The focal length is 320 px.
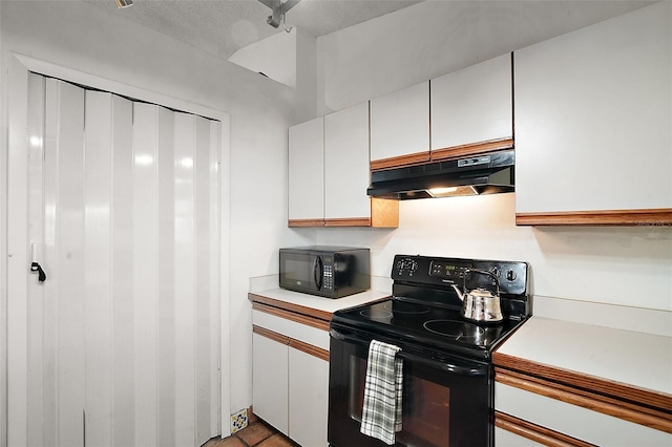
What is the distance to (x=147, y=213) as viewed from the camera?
180 cm

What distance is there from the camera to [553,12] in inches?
65.7

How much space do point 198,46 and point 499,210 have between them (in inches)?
103

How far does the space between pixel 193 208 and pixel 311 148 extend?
883 mm

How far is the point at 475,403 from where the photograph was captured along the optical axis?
1.17 metres

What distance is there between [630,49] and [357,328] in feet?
5.10

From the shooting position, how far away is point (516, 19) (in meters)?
1.78

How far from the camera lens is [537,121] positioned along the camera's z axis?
1.39 metres

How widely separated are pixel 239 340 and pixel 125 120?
4.88 feet

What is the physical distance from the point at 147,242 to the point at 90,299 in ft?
1.22

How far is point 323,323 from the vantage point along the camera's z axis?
175cm

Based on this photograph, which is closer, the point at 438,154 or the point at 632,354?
the point at 632,354

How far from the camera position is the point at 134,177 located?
1.75 m

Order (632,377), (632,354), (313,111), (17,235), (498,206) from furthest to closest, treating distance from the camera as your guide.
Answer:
(313,111) → (498,206) → (17,235) → (632,354) → (632,377)

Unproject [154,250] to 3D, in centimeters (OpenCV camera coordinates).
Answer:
(-102, 15, 183)

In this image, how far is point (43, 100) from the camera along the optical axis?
4.83ft

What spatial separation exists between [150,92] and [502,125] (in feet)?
6.00

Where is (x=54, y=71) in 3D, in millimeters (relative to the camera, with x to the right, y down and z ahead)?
(-1292, -696, 1486)

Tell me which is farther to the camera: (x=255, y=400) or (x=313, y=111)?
(x=313, y=111)

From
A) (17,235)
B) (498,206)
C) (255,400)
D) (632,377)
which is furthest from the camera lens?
(255,400)

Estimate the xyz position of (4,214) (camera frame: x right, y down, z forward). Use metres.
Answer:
(-1.39, -0.04, 1.36)

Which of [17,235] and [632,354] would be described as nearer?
[632,354]

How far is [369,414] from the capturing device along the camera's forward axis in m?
1.39
